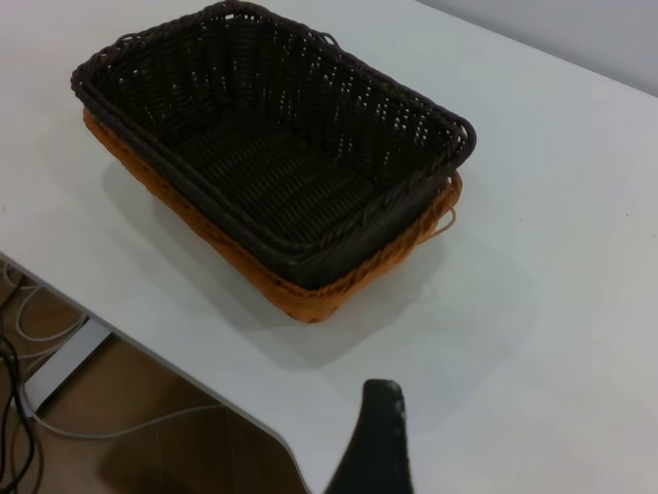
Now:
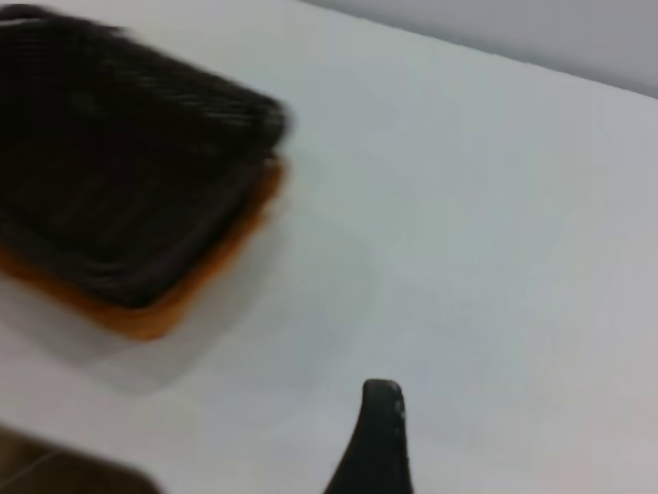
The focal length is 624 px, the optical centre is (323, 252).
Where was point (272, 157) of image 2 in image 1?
[453, 177]
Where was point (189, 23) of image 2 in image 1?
[387, 39]
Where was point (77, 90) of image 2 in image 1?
[282, 88]
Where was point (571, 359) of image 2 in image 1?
out of view
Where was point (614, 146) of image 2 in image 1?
out of view
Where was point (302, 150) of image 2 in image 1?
[476, 173]
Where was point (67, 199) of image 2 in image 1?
[257, 184]
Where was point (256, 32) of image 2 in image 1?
[449, 54]
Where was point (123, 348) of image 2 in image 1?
[282, 326]
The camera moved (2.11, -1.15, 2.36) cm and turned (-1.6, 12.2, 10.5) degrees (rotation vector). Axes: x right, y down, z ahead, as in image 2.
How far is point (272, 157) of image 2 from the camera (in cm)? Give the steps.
In image 1: (453, 177)
Lens distortion: small
Corrected for the turn = (453, 177) rotated by (1.6, -12.2, -10.5) degrees = (302, 151)
Shift in x = 302 - 272 = 30 px
Pixels from centre = 302 - 323 = -21 px
Depth = (focal length · move right - pixels from centre · move ahead) / shift = (624 · 2.11 - (-21) · 2.36) / 30 = (1316.64 - (-49.56)) / 30 = 1366.2 / 30 = 45.5 cm
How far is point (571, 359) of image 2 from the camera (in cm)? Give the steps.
In image 1: out of view, so can't triangulate
Depth by eye ≈ 52.9 cm
